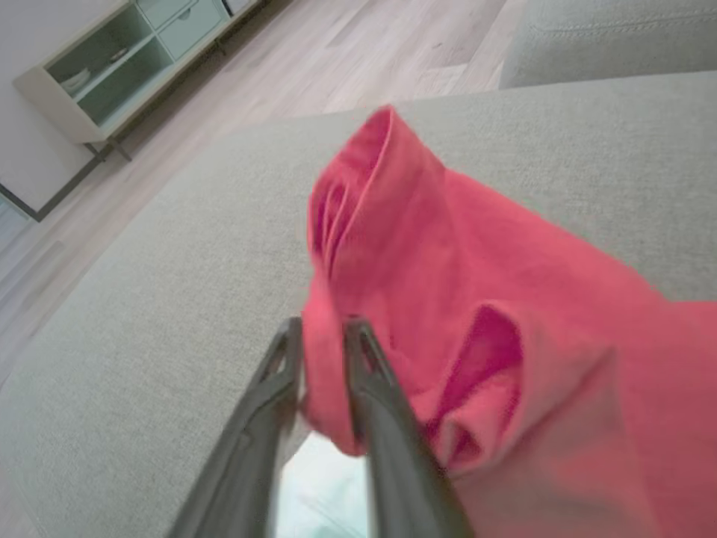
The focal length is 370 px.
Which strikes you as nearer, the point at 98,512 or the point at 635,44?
the point at 98,512

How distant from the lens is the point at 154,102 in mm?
2055

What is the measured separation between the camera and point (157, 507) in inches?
7.42

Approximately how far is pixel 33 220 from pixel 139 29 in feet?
3.727

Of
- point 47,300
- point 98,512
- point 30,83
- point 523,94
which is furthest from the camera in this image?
point 30,83

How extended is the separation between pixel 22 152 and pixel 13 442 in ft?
6.707

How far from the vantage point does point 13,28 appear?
150.9 cm

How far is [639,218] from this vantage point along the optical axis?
0.187 m

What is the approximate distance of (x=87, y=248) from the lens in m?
1.341

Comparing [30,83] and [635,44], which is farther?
[30,83]

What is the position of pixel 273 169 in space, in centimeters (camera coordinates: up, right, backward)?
(9.8, -8.4, -36.3)

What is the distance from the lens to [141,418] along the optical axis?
230 millimetres

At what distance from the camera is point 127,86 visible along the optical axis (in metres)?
1.720

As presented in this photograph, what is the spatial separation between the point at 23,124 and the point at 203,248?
2093mm

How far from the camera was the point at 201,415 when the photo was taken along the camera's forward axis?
8.28 inches

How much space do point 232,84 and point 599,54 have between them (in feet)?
5.954

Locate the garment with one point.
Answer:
[587,359]

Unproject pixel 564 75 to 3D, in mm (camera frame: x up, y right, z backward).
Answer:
(216, 228, -445)
